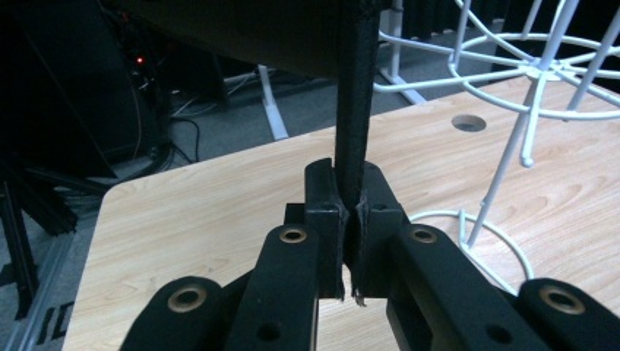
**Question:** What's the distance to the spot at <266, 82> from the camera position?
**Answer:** 169.7 cm

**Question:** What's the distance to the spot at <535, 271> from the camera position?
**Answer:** 29.7 cm

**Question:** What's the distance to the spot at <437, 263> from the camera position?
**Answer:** 6.3 cm

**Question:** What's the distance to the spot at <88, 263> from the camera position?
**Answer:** 35.7 cm

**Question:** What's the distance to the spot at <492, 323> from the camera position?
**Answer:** 4.9 cm

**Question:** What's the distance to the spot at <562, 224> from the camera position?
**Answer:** 33.3 cm

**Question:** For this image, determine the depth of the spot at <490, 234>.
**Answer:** 33.2 cm

